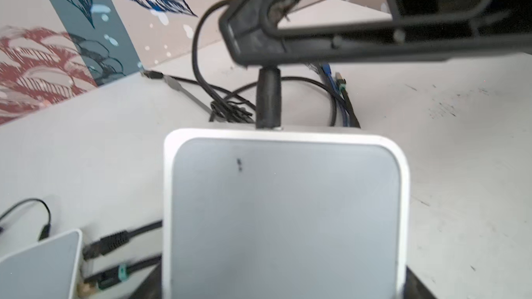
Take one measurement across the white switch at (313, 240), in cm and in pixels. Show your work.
True size ≈ 6.4 cm
Edge pixels: (163, 239), (407, 242)
Apparent size = sqrt((407 - 163)^2 + (242 - 239)^2) = 244 px
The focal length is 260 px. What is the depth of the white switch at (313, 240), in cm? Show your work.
Distance = focal length * true size / apparent size = 260 * 6.4 / 244 = 6.8 cm
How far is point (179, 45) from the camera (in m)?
0.57
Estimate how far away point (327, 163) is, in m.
0.07
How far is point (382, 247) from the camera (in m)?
0.07
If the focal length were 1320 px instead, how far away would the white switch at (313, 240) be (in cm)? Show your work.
Distance = focal length * true size / apparent size = 1320 * 6.4 / 244 = 34.6 cm
